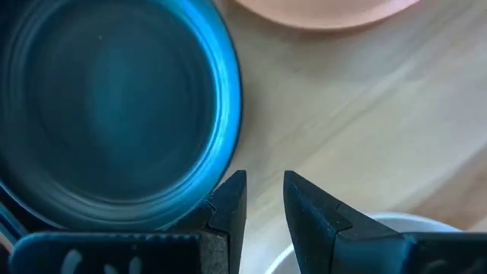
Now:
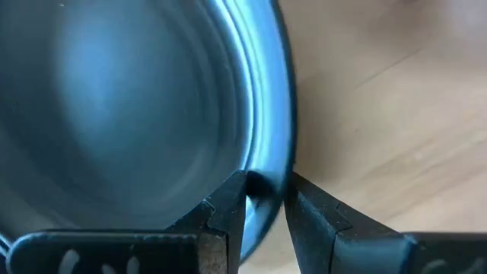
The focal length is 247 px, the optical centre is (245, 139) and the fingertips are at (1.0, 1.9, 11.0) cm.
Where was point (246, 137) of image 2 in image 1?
[213, 127]
